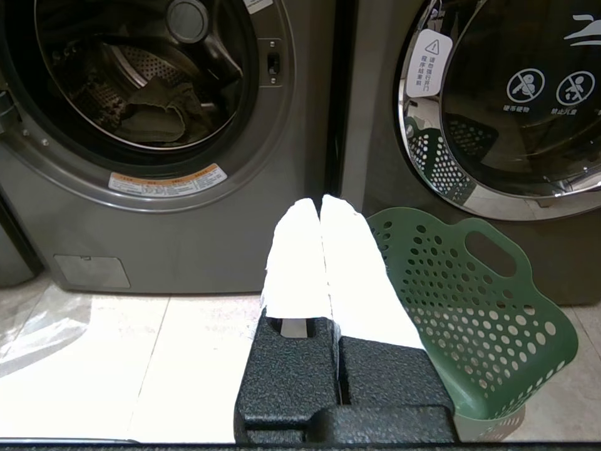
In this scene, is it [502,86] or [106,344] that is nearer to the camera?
[502,86]

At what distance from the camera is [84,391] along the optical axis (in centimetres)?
84.0

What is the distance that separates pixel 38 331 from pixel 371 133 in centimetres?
89.4

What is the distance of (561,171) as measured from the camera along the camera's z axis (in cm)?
76.1

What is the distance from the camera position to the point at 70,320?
0.968 metres

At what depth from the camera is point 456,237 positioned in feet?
2.516

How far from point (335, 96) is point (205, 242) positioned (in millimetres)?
423

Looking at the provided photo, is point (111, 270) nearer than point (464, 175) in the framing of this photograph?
No

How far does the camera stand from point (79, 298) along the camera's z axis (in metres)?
1.016

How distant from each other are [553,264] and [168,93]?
96.4 cm

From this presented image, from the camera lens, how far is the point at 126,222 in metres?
0.850

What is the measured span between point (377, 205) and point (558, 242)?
0.409 metres

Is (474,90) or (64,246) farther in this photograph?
(64,246)

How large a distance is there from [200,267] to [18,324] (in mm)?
474

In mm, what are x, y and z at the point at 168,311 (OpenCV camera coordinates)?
(-335, 215, 998)

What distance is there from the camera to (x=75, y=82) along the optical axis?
83.9 cm

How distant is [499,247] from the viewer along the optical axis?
737 mm

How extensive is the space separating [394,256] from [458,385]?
306 millimetres

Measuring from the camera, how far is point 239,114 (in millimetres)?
724

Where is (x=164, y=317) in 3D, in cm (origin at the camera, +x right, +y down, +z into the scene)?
(-34.1, 22.7, 98.8)

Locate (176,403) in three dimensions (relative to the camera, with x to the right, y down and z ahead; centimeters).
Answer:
(-26.2, 37.2, 83.0)
